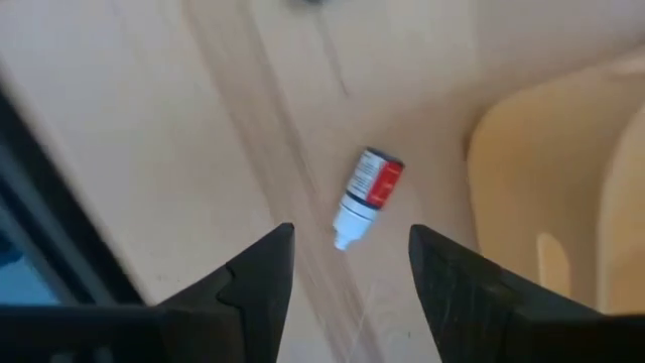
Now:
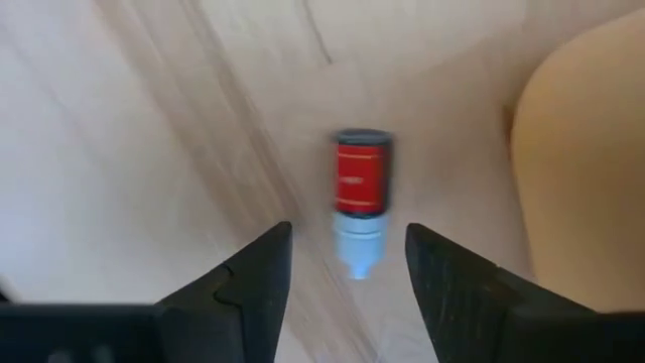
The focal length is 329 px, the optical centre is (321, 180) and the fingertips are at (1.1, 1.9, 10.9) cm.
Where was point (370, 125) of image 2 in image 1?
[374, 145]
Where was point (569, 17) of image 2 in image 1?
[509, 78]
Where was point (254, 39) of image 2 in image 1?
[300, 78]
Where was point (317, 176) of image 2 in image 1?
[333, 175]
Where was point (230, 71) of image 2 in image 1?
[280, 99]
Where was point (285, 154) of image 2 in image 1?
[312, 159]
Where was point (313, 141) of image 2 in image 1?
[334, 152]
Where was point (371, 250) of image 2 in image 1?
[365, 227]
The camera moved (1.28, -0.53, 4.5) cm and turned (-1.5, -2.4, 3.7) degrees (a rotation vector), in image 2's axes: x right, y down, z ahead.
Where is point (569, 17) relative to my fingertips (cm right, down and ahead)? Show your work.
Match in image 1: (509, 78)
Lens distortion: small
Without the rotation = (509, 78) rotated by (1.5, 2.4, -3.7) degrees = (522, 53)
Parallax in x = 522 - 569 = -47 px
Pixels from centre = 522 - 321 = 201 px
Depth = (focal length * move right - pixels from centre * move ahead) / parallax = (329 * 1.28 - 201 * 4.5) / (-47) = (421.12 - 904.5) / (-47) = -483.38 / (-47) = 10.3 cm
Right of the camera: about 7.9 cm
Down from the camera: about -5.2 cm
From the fingertips = (right, down, depth) - fingertips = (7.9, -5.2, 10.3) - (1.1, 1.9, 10.9) = (6.8, -7.1, -0.6) cm
Between the fingers? no
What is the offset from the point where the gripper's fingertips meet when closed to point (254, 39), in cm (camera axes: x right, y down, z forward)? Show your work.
Match in image 1: (300, 78)
Lens distortion: small
Without the rotation = (300, 78) rotated by (1.5, 2.4, -3.7) degrees = (307, 70)
Parallax in x = 307 - 254 = 53 px
Pixels from centre = 307 - 321 = -14 px
Depth = (focal length * move right - pixels from centre * move ahead) / parallax = (329 * 1.28 - (-14) * 4.5) / 53 = (421.12 - (-63)) / 53 = 484.12 / 53 = 9.1 cm
Right of the camera = (x - centre x) * depth / focal length = (254 - 321) * 9.1 / 329 = -1.9 cm
Down from the camera = (y - centre y) * depth / focal length = (39 - 180) * 9.1 / 329 = -3.9 cm
From the fingertips = (right, down, depth) - fingertips = (-1.9, -3.9, 9.1) - (1.1, 1.9, 10.9) = (-3.0, -5.8, -1.8) cm
Between the fingers? no
